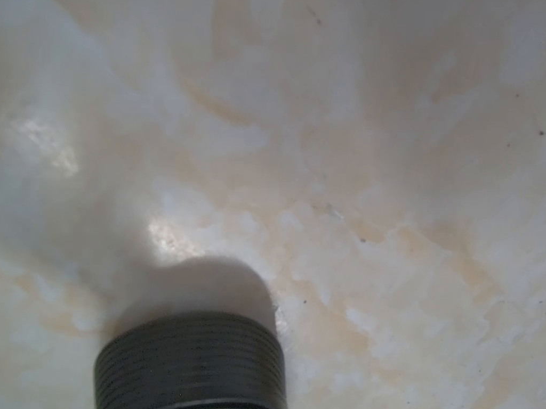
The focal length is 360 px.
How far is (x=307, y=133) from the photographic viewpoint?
9.1cm

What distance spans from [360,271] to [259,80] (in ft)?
0.211

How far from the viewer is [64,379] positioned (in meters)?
0.112

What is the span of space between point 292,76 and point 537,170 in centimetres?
8.4

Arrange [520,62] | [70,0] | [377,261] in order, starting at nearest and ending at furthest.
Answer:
[70,0], [520,62], [377,261]

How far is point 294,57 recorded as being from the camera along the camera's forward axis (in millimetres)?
82

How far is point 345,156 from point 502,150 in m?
0.049

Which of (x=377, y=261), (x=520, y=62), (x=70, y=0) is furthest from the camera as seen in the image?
(x=377, y=261)

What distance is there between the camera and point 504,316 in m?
0.139

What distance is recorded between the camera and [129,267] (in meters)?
0.099

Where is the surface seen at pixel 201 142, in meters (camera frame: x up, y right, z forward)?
(0.013, -0.017, 0.087)

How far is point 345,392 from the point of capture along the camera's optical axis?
142 mm

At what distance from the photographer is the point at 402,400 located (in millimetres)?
152

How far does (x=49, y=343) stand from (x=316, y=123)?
3.78 inches

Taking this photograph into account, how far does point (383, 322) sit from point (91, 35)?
0.117 meters

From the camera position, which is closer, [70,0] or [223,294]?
[70,0]

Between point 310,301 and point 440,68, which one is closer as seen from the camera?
point 440,68

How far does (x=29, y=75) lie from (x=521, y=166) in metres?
0.129

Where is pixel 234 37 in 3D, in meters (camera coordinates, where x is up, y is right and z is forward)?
(0.033, -0.008, 0.078)

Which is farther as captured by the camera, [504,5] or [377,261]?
[377,261]

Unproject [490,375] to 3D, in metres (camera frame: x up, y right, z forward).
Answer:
(-0.074, 0.101, 0.157)

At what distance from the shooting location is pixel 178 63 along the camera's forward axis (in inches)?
3.09

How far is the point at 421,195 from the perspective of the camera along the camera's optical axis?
0.105 meters
